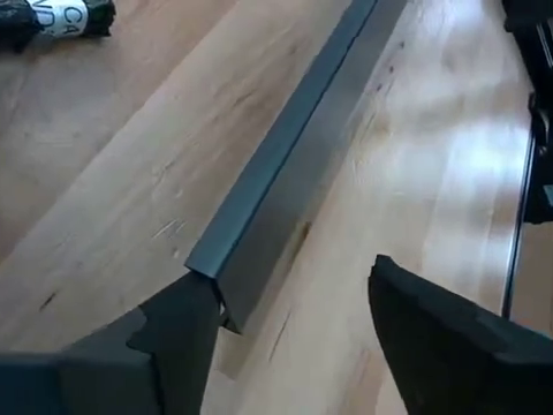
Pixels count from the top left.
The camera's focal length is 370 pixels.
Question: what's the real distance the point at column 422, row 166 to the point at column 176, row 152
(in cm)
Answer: The distance is about 19.4 cm.

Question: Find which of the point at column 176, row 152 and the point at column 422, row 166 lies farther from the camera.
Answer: The more distant is the point at column 422, row 166.

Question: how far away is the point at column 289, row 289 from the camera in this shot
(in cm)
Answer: The point at column 289, row 289 sits about 17.2 cm away.

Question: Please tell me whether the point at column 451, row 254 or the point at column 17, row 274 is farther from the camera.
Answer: the point at column 451, row 254

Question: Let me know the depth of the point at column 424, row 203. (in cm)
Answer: The camera is 27.0 cm from the point at column 424, row 203.

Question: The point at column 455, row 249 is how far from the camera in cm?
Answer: Depth: 29.4 cm.

